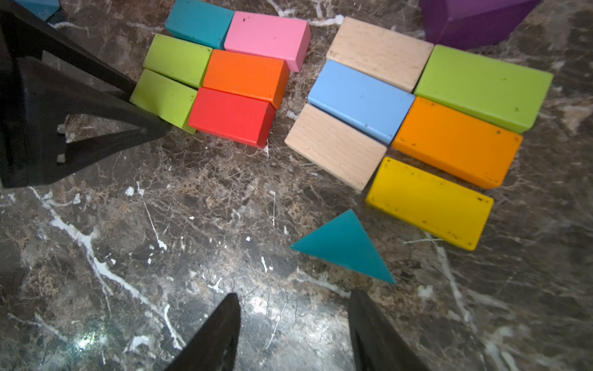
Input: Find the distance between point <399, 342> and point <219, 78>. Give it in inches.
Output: 6.9 inches
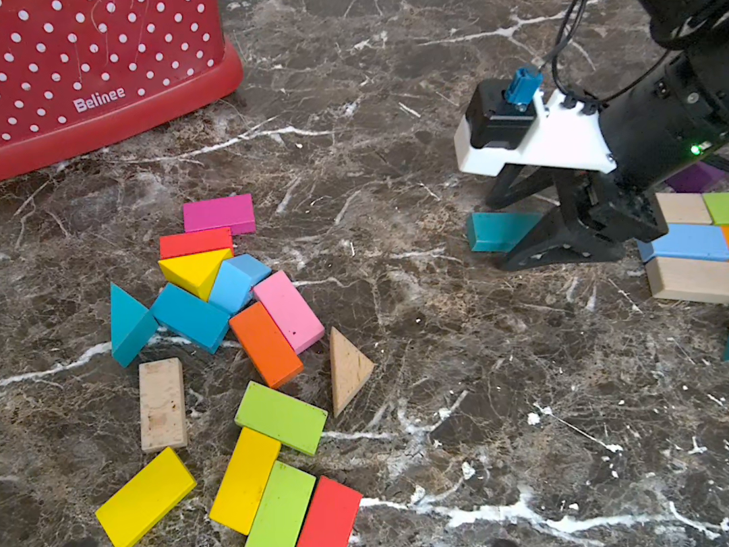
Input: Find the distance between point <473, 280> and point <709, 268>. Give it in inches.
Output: 7.3 inches
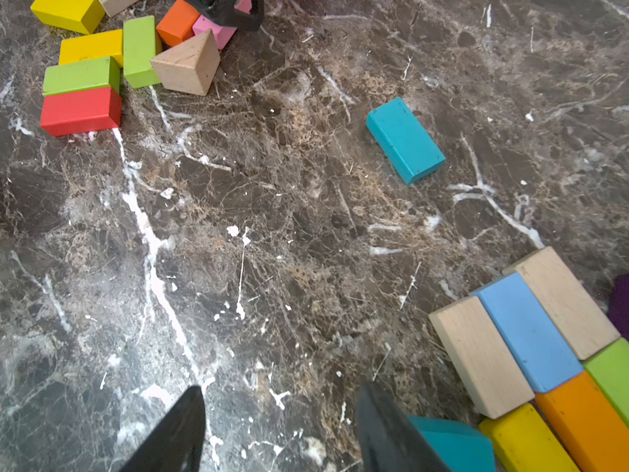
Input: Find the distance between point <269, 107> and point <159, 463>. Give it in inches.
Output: 9.3 inches
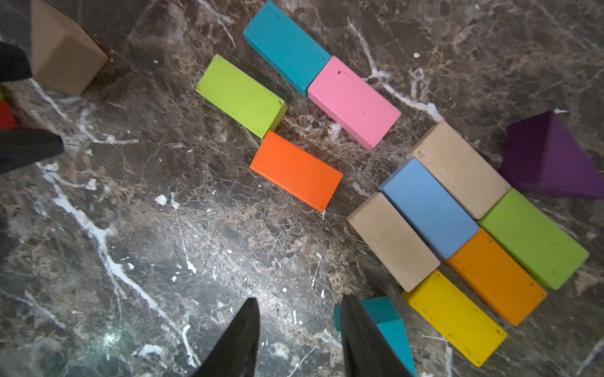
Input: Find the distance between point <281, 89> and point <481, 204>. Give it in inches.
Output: 6.3 inches
